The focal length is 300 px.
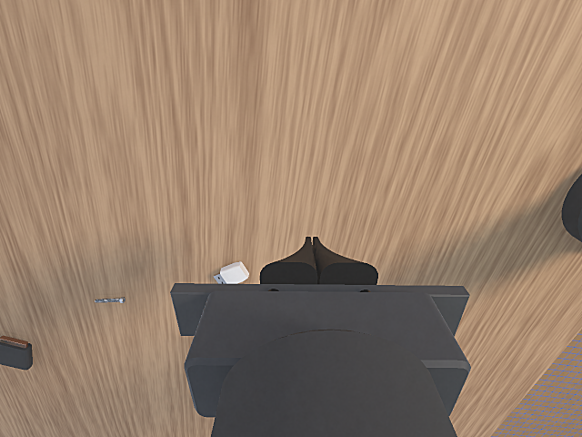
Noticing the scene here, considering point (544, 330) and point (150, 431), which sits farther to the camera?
point (150, 431)

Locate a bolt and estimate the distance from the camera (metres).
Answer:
[120,299], 0.304 metres

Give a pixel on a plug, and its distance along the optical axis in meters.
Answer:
[232,274], 0.280 meters

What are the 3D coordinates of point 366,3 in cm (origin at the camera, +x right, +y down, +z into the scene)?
(4.8, -13.5, 18.9)

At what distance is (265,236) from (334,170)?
8.4 cm

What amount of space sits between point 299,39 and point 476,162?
0.16m

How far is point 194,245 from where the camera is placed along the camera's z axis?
0.910 feet

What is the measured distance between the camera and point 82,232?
0.898ft

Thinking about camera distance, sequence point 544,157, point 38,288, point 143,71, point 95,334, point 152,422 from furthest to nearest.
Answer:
point 152,422
point 95,334
point 38,288
point 544,157
point 143,71

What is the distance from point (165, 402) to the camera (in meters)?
0.40

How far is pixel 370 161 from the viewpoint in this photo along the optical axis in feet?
0.78

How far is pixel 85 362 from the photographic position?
0.36 metres

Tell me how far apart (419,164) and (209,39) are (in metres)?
0.18

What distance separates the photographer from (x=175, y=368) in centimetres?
36.1

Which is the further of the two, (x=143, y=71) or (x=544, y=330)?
(x=544, y=330)

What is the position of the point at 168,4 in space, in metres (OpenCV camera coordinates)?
(-0.078, -0.137, 0.191)

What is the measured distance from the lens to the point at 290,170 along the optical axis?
24.1 centimetres

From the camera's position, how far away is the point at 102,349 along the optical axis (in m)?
0.35

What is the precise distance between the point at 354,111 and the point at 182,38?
12.7 centimetres
